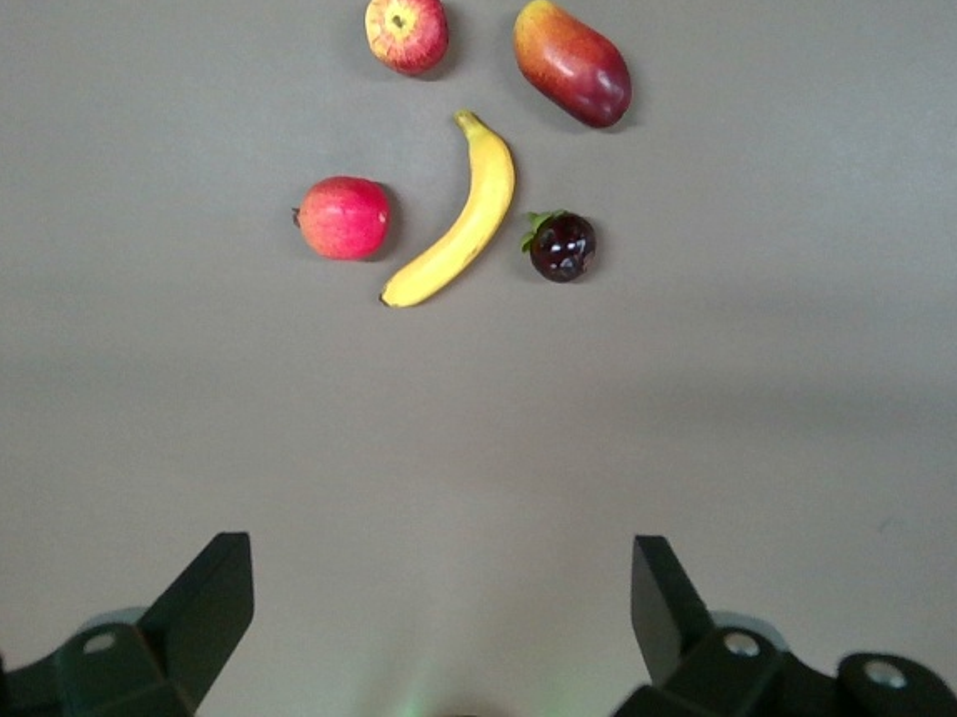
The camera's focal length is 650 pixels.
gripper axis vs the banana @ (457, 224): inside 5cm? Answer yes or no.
no

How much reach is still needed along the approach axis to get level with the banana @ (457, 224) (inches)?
Approx. 16.8in.

